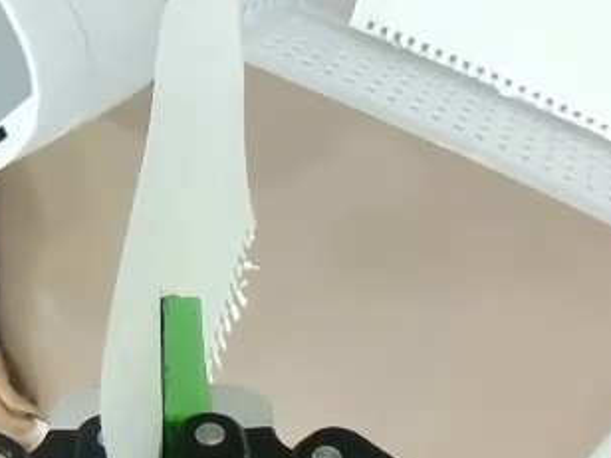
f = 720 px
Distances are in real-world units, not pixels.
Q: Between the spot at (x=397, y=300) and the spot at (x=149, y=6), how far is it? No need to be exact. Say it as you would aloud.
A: ten inches
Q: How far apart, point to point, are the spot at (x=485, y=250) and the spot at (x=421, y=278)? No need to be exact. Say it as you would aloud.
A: two inches
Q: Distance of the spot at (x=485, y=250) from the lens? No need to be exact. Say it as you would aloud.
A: seventeen inches
